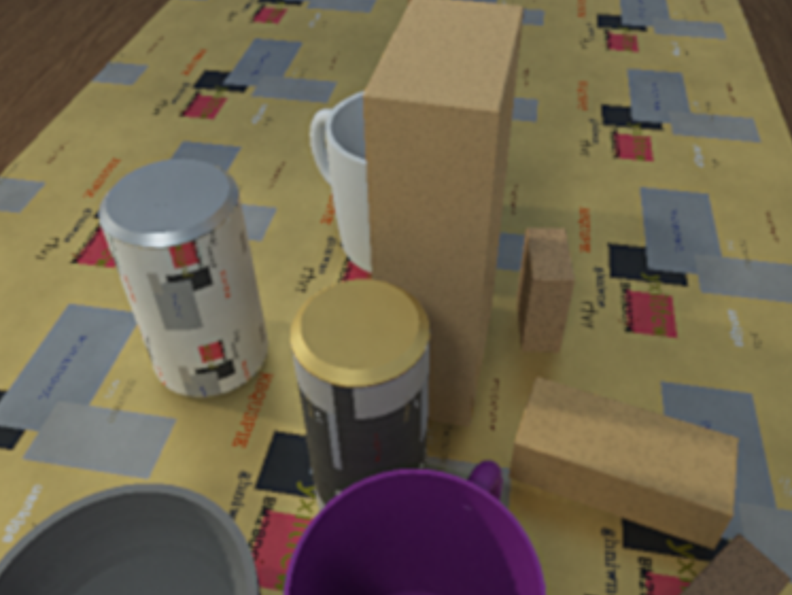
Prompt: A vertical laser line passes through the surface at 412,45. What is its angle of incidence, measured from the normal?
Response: roughly 0 deg

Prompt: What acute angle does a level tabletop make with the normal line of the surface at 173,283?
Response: roughly 0 deg

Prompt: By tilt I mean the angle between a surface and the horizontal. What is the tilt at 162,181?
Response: roughly 0 deg

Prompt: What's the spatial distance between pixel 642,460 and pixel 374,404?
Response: roughly 15.1 centimeters

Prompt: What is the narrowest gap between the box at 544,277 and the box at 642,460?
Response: roughly 4.2 centimeters

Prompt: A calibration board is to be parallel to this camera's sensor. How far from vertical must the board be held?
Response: roughly 47 deg

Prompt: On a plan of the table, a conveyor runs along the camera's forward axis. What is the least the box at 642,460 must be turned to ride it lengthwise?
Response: roughly 67 deg

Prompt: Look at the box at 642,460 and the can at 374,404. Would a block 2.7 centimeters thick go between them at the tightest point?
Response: yes

